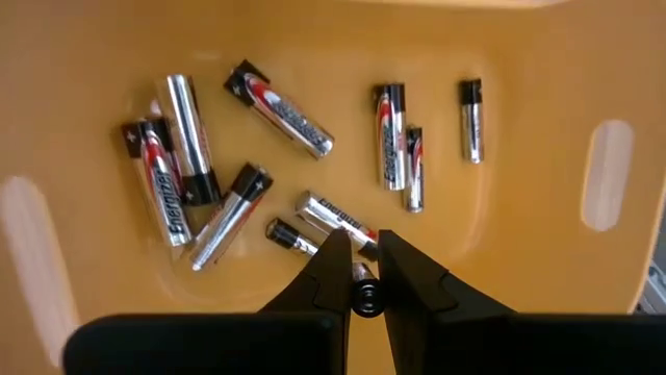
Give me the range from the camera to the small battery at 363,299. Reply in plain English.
The small battery at 363,299 is at a depth of 8.8 centimeters.
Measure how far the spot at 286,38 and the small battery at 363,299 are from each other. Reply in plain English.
Taking depth into account, the spot at 286,38 and the small battery at 363,299 are 11.2 centimeters apart.
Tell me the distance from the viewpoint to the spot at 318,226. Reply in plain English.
The distance between the camera and the spot at 318,226 comes out to 16.4 centimeters.
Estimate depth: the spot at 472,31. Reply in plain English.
In this image, the depth of the spot at 472,31 is roughly 17.1 centimeters.
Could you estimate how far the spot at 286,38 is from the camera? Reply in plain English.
The camera is separated from the spot at 286,38 by 14.3 centimeters.
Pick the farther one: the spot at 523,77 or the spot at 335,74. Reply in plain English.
Measured from the camera, the farther of the spot at 523,77 and the spot at 335,74 is the spot at 523,77.
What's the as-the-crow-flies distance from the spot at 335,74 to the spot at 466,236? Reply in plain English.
The distance from the spot at 335,74 to the spot at 466,236 is 11.9 centimeters.
